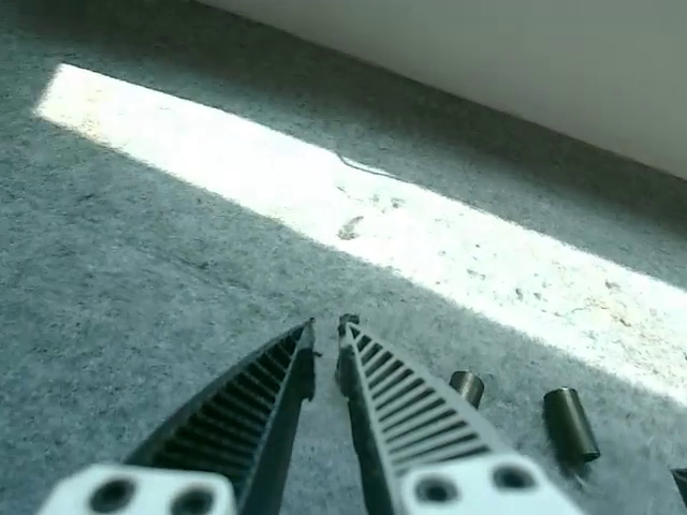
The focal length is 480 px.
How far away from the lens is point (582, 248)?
357 millimetres

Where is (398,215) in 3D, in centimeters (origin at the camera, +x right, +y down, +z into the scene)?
(3.9, -3.0, 34.2)

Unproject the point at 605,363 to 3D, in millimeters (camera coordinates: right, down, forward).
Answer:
(159, 64, 294)

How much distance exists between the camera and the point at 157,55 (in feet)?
1.35

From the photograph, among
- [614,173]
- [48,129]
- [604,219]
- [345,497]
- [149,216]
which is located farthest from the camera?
[614,173]

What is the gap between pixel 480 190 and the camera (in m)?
0.38

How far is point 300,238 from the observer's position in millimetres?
310

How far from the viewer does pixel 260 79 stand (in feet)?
1.36

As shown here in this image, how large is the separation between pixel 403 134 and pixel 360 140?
4.1cm

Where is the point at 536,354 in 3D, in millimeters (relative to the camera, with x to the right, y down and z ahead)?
(115, 58, 288)

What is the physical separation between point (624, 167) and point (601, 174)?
0.103 feet

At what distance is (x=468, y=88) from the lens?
456 millimetres

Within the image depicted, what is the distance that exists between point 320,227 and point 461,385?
13.4 cm

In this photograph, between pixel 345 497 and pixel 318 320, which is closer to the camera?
pixel 345 497

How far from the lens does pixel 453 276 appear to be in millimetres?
315

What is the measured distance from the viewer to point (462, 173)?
1.271 ft

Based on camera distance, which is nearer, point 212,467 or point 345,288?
point 212,467

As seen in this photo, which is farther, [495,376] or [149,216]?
[149,216]

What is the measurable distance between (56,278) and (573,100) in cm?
42.6

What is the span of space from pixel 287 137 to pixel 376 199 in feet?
0.29

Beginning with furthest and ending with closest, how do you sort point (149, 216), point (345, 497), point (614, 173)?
point (614, 173) > point (149, 216) > point (345, 497)

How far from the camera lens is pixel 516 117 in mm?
456

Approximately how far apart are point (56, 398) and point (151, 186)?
14.5 centimetres
